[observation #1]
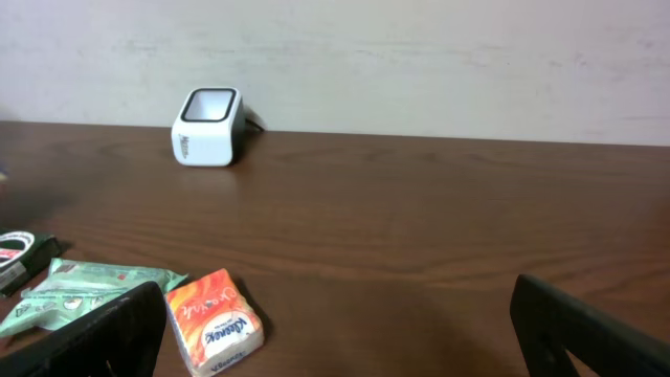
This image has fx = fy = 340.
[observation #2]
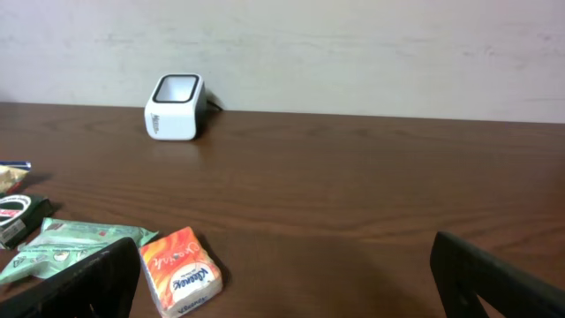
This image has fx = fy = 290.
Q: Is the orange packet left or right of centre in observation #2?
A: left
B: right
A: A
